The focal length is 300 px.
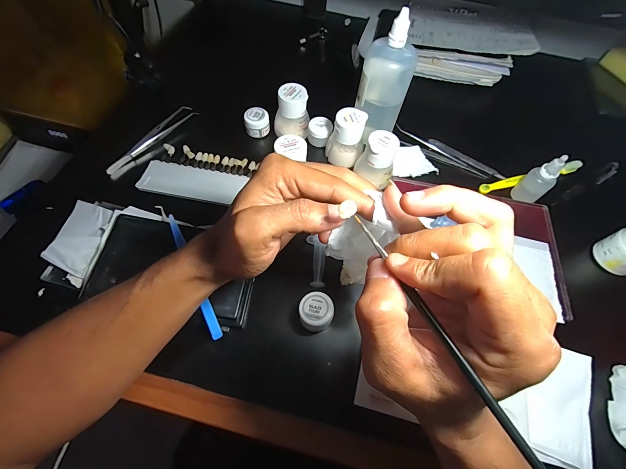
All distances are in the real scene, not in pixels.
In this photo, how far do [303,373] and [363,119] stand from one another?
0.290 metres

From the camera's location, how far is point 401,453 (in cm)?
24.3

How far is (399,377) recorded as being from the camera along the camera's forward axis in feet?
0.461

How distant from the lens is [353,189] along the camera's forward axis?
204mm

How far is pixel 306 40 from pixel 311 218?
0.480 meters

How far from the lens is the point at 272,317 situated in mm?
313

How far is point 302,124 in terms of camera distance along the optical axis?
41.1 centimetres

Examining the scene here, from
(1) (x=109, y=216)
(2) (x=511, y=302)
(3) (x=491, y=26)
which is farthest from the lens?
(3) (x=491, y=26)

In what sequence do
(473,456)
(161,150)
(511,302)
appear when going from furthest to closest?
(161,150) → (473,456) → (511,302)

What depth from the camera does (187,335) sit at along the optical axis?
0.293m

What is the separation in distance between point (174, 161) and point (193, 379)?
10.45 inches

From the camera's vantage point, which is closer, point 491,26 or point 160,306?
point 160,306

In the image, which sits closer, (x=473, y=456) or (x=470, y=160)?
(x=473, y=456)

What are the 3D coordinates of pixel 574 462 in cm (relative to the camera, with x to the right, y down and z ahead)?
(22.2, 19.4, 25.9)

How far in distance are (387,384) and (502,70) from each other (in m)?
0.552

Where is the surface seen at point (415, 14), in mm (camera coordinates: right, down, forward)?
(183, -392, 541)

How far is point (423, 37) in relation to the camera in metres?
0.503

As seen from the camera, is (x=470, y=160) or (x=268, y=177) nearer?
(x=268, y=177)

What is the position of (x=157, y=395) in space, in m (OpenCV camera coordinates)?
(-0.137, 0.142, 0.268)

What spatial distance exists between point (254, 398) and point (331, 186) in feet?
0.690

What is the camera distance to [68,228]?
334mm

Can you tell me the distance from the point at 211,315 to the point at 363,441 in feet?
0.566

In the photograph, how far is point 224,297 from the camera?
0.299 meters
